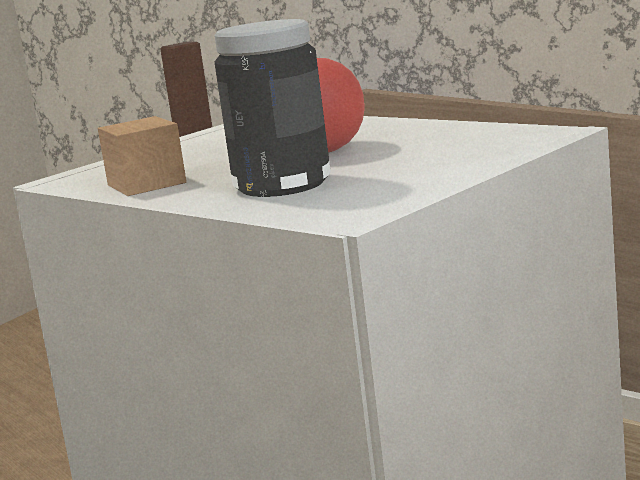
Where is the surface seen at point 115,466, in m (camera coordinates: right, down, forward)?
(-0.165, 0.183, 0.939)

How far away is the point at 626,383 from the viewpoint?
4.657 feet

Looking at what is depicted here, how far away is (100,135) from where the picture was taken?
2.881 ft

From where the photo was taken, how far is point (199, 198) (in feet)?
2.687

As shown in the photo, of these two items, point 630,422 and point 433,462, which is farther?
point 630,422

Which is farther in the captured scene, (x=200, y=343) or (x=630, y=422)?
(x=630, y=422)

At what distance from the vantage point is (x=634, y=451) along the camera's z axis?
122.4 centimetres

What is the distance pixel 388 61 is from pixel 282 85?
3318mm

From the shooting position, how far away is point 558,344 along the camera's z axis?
0.857m

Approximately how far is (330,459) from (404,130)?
1.039ft

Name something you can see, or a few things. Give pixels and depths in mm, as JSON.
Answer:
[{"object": "block", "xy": [142, 155], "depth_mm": 850}]

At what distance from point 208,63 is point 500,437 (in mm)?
3791

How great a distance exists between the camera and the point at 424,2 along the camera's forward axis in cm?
389.4

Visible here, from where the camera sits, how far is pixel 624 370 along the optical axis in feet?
4.647

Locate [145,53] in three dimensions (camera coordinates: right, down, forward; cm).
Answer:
(-69.5, -74.2, 463.3)

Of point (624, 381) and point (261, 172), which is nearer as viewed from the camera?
point (261, 172)

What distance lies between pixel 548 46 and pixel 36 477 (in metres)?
2.089

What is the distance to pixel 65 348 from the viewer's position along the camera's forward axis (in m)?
0.939
